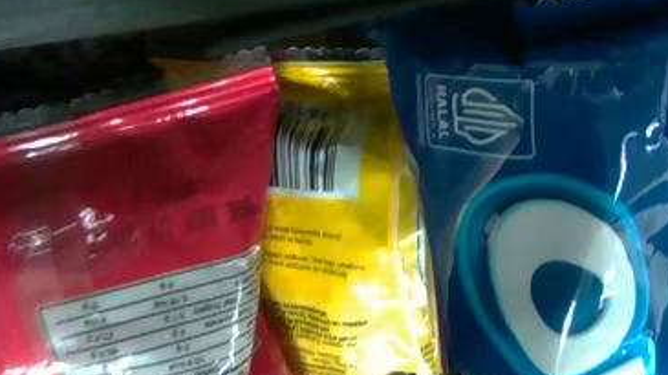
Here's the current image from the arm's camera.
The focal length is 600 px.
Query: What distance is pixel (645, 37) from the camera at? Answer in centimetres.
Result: Approximately 6 centimetres.
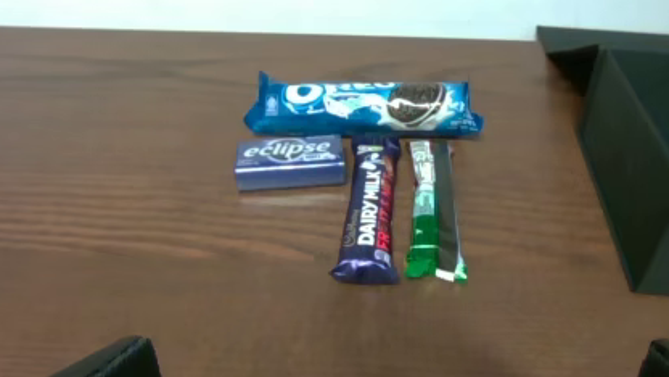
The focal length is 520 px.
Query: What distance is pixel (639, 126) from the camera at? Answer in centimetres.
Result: Approximately 31 centimetres.
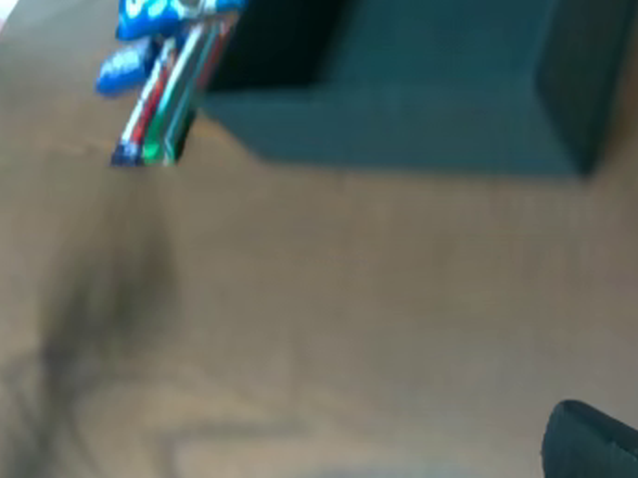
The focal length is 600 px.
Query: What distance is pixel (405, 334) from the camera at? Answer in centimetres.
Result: Approximately 30 centimetres.
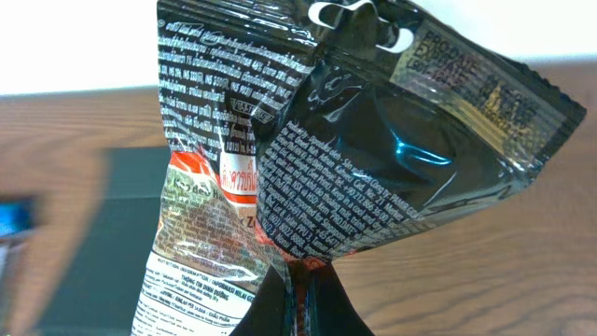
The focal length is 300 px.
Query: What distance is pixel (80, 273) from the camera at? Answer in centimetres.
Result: Approximately 38 centimetres.
